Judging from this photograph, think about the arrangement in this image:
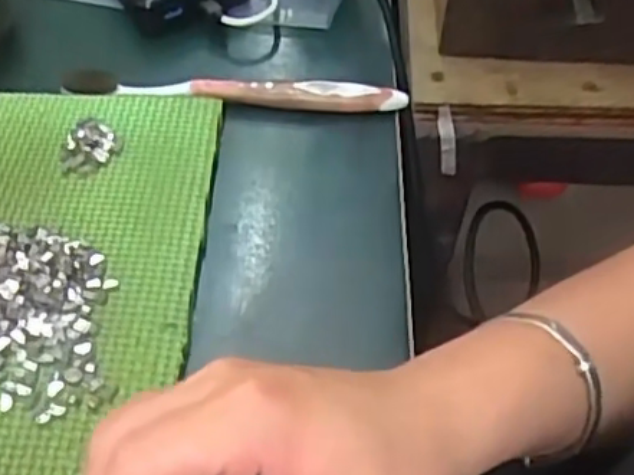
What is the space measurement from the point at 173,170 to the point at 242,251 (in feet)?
0.183

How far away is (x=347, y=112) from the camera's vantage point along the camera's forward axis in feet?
1.399

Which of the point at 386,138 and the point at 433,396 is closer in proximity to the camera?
the point at 433,396

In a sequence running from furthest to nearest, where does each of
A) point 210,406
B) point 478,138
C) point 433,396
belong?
point 478,138 → point 433,396 → point 210,406

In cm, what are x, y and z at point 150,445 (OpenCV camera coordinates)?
(-4.8, 5.9, 23.1)

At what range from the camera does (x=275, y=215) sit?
38.4cm

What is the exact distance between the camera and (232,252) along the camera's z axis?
1.216ft

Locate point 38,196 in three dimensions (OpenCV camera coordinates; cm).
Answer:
(-13.5, -2.0, 37.9)

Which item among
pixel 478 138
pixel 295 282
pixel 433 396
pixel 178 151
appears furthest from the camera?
pixel 478 138

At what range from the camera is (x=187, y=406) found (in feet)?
0.792

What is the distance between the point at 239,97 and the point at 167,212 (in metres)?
0.086

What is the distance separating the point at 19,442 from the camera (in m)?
0.302

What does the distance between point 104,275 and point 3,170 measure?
0.090m

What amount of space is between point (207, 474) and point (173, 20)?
0.308 m

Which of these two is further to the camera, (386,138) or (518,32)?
(518,32)

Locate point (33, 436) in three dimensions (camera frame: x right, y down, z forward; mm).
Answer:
(-108, 76, 303)

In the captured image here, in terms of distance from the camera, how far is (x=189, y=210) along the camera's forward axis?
0.375 metres

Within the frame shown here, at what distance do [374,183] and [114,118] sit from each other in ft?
0.453

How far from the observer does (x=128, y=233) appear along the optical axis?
0.366 m

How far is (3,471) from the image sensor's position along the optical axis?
29.5 centimetres

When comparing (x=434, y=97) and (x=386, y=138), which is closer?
(x=386, y=138)

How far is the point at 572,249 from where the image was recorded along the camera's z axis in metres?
0.559

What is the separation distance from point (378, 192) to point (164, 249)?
107mm
